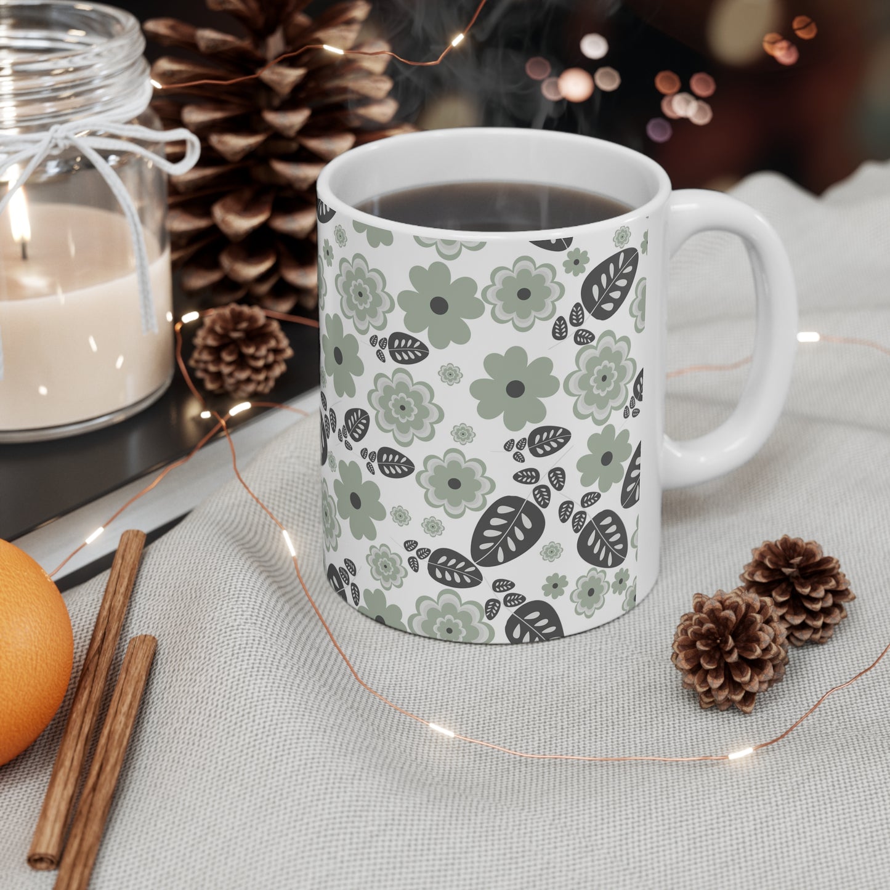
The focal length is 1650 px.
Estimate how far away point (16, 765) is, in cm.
36.4
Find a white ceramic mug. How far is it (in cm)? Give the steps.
Location: (513, 388)
Edge pixels: (453, 637), (574, 135)
Apparent size = √((574 - 453)² + (637 - 135)²) = 516 px
Actual size ≈ 11.9 cm
Distance from the camera = focal length · actual size / apparent size = 1650 · 11.9 / 516 = 38.1 cm
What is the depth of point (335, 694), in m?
0.380
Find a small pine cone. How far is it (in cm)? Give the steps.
Location: (730, 649)
Edge pixels: (721, 710), (740, 587)
Apparent size = √((740 - 721)² + (710 - 587)²) = 124 px
Actual size ≈ 2.8 cm
Distance from the camera = focal length · actual size / apparent size = 1650 · 2.8 / 124 = 37.3 cm
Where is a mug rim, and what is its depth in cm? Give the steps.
Location: (471, 134)
Edge pixels: (319, 182), (668, 182)
Apparent size = 668 - 319 = 349 px
Actual size ≈ 8.2 cm
Distance from the camera = focal length · actual size / apparent size = 1650 · 8.2 / 349 = 38.8 cm
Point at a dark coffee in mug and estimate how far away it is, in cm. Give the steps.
Location: (492, 206)
Edge pixels: (356, 206), (628, 208)
Apparent size = √((628 - 356)² + (208 - 206)²) = 272 px
Actual size ≈ 6.8 cm
Distance from the camera = focal length · actual size / apparent size = 1650 · 6.8 / 272 = 41.2 cm
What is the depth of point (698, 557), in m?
0.429
